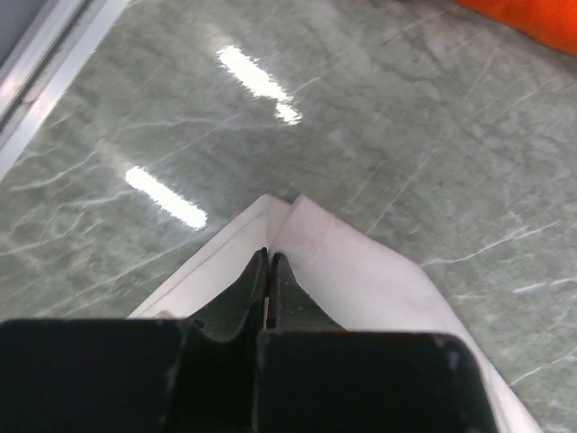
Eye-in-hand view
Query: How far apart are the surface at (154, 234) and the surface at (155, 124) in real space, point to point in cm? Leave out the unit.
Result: 6.7
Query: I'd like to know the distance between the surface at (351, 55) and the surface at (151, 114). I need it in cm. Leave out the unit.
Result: 11.9
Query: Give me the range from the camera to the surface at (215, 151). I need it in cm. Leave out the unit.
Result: 20.9
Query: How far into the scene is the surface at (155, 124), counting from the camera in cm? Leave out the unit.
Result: 20.1
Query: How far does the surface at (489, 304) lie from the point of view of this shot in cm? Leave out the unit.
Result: 25.8
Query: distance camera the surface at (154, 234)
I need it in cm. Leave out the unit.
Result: 21.9
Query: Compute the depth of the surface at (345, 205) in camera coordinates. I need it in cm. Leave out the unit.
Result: 22.6
